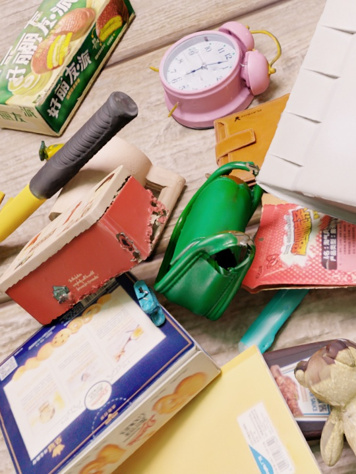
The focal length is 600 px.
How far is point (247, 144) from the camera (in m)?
0.65
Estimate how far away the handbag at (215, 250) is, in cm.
56.5
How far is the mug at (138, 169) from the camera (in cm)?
67.8
